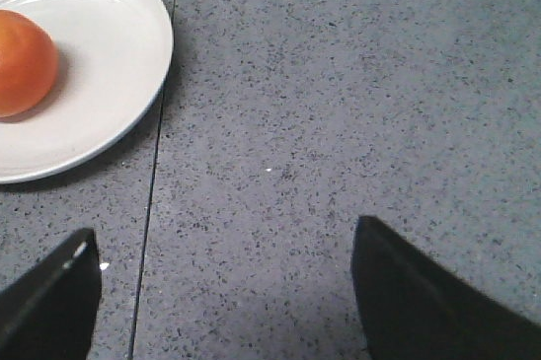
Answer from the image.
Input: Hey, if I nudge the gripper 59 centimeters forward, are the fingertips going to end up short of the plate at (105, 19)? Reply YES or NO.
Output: NO
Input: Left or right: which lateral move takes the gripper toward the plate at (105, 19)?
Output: left
